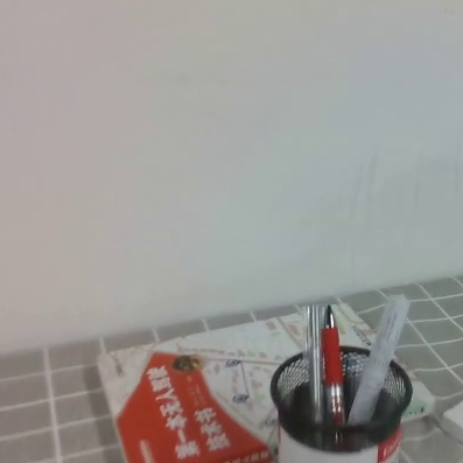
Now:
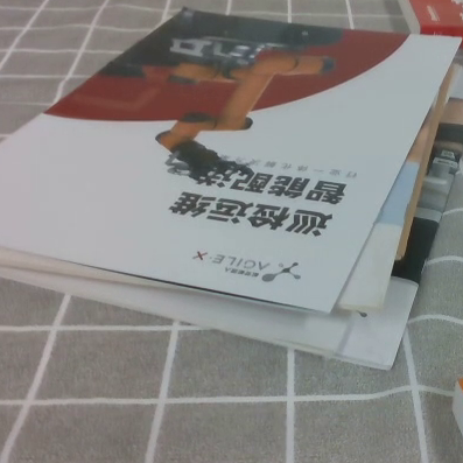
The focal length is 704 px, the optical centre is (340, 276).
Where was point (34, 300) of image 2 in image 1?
out of view
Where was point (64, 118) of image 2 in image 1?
out of view
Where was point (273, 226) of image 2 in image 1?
out of view
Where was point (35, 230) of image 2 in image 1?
out of view
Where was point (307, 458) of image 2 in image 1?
out of view
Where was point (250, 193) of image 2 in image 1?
out of view
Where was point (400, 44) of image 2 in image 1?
out of view
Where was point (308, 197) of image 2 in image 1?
out of view
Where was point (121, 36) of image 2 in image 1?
out of view
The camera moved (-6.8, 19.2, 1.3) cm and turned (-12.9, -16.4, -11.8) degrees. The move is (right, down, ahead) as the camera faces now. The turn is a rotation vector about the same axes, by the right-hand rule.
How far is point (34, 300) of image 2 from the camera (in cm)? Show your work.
In image 1: out of view, so can't triangulate
Depth ≈ 31.2 cm
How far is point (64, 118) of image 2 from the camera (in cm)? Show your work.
In image 1: out of view, so can't triangulate
Depth ≈ 42.0 cm
